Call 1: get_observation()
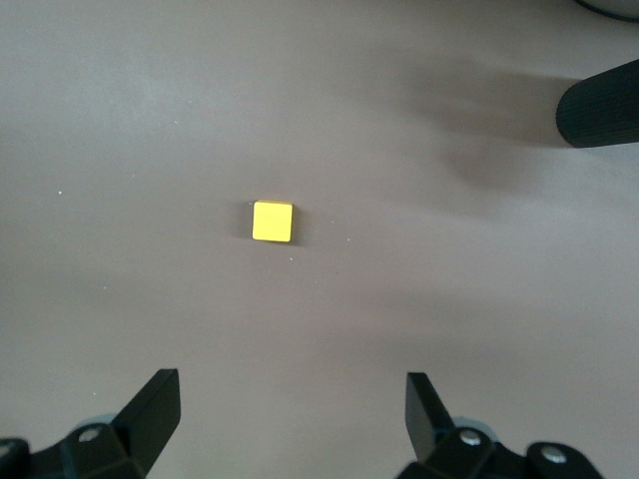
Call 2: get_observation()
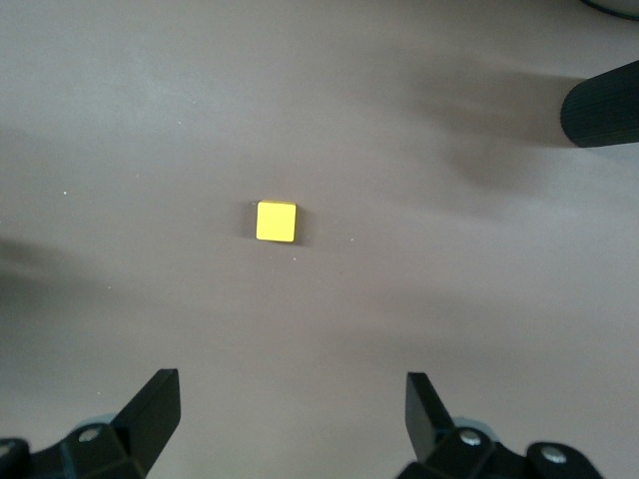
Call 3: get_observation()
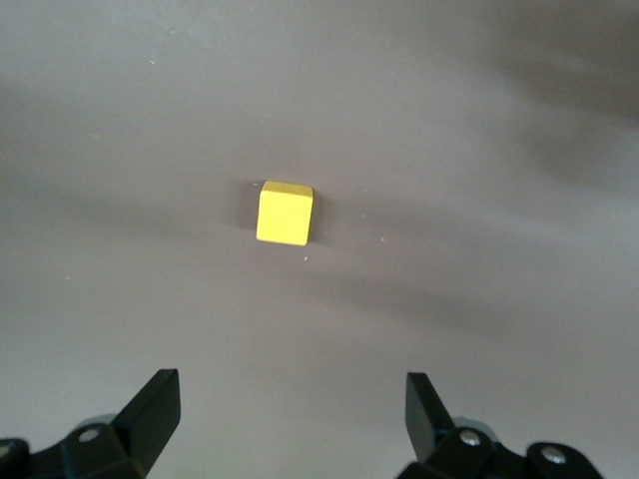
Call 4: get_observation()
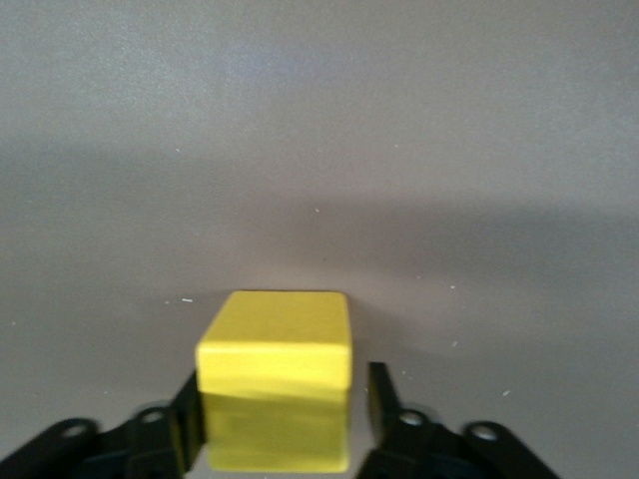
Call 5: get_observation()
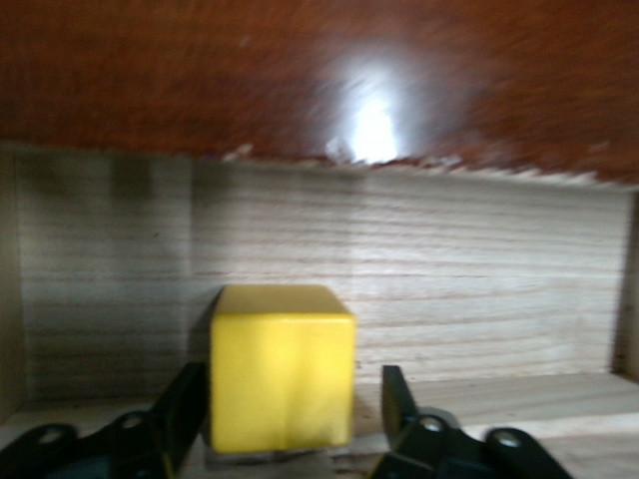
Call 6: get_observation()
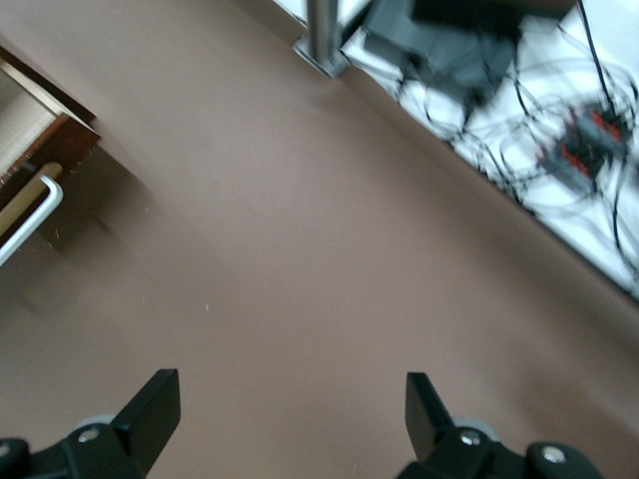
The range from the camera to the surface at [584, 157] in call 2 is 0.563m.
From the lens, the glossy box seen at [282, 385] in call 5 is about 0.126m away.
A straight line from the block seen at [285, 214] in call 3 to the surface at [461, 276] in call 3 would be 0.222m long.
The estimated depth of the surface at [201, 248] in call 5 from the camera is 0.172m.
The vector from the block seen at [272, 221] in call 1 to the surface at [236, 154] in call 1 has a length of 0.117m.
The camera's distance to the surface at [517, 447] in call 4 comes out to 0.099m.
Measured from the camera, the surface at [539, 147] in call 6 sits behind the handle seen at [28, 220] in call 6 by 0.132m.
